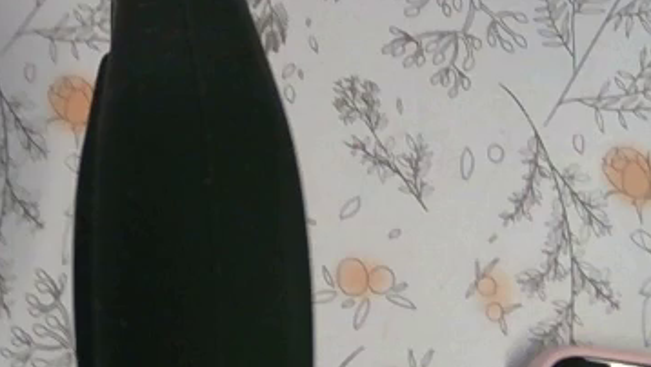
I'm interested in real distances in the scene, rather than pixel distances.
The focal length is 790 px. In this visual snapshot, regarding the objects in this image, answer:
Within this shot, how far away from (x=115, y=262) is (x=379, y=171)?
9.29 inches

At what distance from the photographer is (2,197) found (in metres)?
0.272

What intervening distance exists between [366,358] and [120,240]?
0.757 feet

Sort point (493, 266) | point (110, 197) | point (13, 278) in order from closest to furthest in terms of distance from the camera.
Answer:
point (110, 197) < point (13, 278) < point (493, 266)

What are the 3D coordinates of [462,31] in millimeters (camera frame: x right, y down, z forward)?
(50, -58, 306)

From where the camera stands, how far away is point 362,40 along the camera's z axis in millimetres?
300

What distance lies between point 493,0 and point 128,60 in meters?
0.262

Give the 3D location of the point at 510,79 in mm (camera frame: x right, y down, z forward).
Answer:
(67, -39, 305)

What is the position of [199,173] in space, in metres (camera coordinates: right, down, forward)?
(-0.010, -0.001, 0.061)

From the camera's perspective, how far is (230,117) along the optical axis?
0.064m

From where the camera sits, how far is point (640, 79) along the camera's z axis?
0.312 metres

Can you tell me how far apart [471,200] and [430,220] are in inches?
0.67

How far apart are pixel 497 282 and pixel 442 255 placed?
2.1 centimetres

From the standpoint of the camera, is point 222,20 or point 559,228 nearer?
point 222,20

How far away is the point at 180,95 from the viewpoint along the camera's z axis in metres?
0.064

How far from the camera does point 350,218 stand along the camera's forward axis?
0.947 ft

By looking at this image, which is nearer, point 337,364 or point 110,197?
point 110,197

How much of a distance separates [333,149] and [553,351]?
0.325ft

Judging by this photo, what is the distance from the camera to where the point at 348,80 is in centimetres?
29.7

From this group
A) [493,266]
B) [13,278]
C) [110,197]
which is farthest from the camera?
[493,266]

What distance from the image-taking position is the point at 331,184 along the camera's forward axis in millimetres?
290

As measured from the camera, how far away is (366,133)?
0.294 meters
